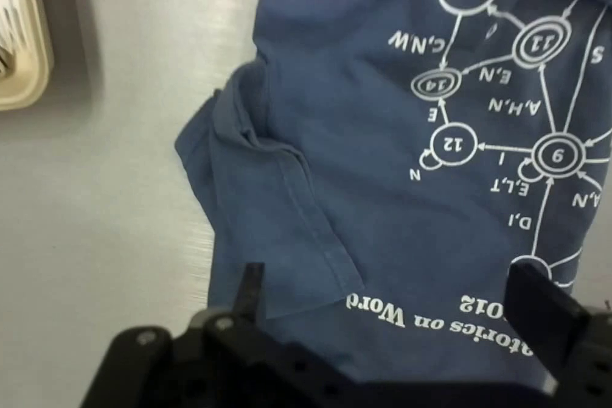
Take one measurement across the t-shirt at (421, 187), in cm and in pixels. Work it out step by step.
True span ≈ 26.1 cm
Edges: (189, 180), (601, 193)
Span in pixels = √((601 - 189)² + (193 - 180)²) = 412 px
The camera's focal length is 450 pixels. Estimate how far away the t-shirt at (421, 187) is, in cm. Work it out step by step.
Distance = focal length × true span / span in pixels = 450 × 26.1 / 412 = 28.5 cm
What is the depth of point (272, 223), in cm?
31.4
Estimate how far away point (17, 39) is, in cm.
30.9
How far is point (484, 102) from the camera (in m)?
0.250
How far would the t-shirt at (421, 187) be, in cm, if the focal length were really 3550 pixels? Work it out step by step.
Distance = focal length × true span / span in pixels = 3550 × 26.1 / 412 = 224.9 cm
